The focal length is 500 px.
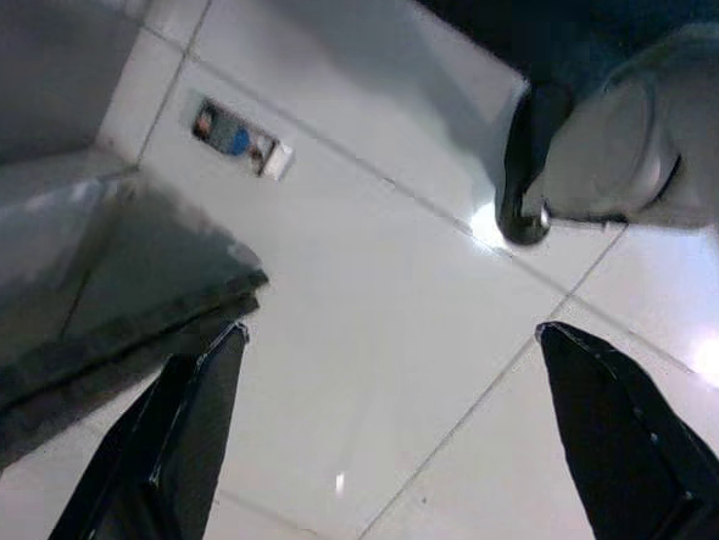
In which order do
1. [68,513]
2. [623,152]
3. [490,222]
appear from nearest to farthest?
[68,513], [623,152], [490,222]

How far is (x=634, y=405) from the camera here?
77 millimetres

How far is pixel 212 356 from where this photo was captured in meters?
0.092

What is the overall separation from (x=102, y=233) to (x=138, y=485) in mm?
629

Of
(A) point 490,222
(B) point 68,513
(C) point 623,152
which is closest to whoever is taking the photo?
(B) point 68,513

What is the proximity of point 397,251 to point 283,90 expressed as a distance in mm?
246

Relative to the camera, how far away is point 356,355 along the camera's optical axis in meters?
0.709

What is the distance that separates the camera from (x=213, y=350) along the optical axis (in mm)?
95

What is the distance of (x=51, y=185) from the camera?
1.552 feet

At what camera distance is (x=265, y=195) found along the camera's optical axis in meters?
0.634

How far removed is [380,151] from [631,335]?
432 mm

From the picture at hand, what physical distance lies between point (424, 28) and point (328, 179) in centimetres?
20.7

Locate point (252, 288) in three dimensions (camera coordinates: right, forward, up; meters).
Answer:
(-0.131, 0.612, -0.023)

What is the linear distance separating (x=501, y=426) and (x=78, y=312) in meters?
0.642

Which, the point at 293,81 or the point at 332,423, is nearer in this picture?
the point at 293,81

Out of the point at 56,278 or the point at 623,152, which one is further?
the point at 56,278

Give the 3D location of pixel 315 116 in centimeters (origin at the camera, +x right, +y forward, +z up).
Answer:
(-5.3, 60.0, 18.6)

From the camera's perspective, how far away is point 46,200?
1.501 feet

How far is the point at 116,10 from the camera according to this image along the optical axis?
50.5 centimetres

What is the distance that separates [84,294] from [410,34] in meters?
0.550

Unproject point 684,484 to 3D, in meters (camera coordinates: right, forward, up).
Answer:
(0.044, 0.066, -0.029)

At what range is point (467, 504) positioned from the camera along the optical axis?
807 mm
